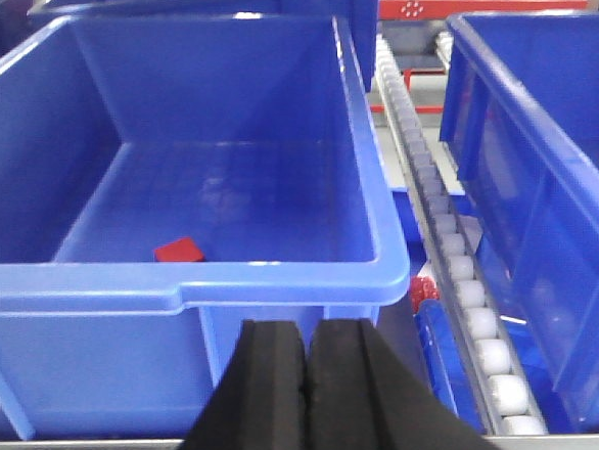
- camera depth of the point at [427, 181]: 65 cm
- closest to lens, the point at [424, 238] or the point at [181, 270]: the point at [181, 270]
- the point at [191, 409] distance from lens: 34 cm
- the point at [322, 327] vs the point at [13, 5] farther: the point at [13, 5]
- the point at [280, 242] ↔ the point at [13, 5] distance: 57 cm
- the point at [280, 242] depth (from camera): 53 cm
